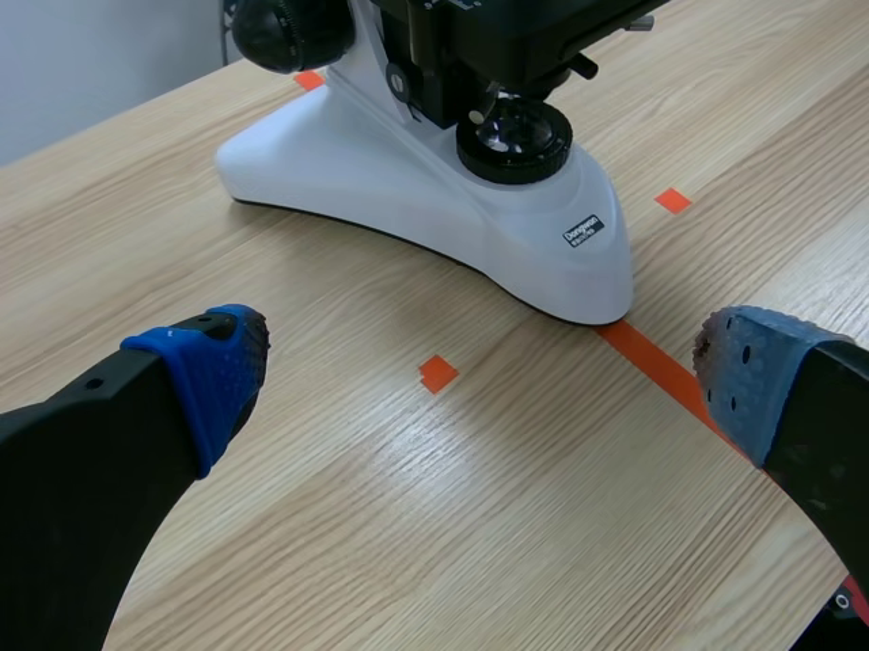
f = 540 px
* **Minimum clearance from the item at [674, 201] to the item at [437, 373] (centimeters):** 19.7
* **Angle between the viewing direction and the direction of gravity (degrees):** 34
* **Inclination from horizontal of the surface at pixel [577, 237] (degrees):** 21
